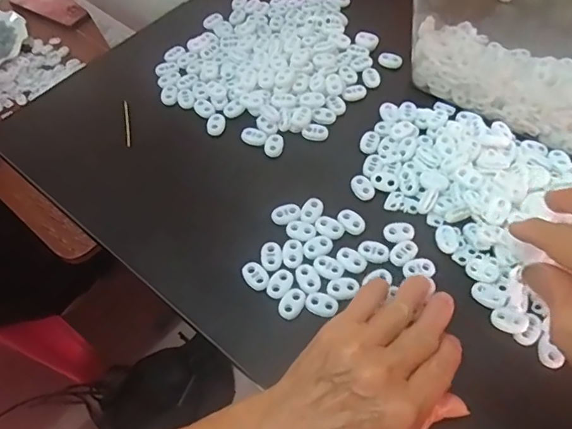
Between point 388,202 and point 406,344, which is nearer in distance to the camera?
point 406,344

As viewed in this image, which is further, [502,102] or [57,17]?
[57,17]

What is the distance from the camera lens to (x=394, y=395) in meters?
0.254

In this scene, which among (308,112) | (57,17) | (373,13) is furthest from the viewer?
(57,17)

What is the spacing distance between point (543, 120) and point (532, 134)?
0.055 ft

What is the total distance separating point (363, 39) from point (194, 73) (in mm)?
167

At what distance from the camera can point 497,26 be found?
18.18 inches

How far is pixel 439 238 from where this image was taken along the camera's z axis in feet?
1.190

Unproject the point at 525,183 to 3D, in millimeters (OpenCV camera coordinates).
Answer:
(178, -23, 366)

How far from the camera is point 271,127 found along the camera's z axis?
0.428 metres

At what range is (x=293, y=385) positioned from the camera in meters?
0.274

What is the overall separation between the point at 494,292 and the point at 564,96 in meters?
0.162

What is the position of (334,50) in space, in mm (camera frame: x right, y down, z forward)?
(47, -159, 475)

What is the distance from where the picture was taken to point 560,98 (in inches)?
14.77

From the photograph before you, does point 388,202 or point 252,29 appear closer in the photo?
point 388,202

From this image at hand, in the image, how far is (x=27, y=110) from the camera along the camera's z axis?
0.475 metres

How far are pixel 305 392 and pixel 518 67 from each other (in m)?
0.308

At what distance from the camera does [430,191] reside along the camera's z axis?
38.2 cm

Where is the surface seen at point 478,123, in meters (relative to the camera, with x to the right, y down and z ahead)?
(0.162, -0.076, 0.414)

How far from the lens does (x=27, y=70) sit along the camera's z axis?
32.58 inches

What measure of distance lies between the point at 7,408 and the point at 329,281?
832 mm

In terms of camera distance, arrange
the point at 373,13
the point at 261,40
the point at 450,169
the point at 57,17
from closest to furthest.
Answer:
the point at 450,169
the point at 261,40
the point at 373,13
the point at 57,17

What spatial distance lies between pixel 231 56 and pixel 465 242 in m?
0.278
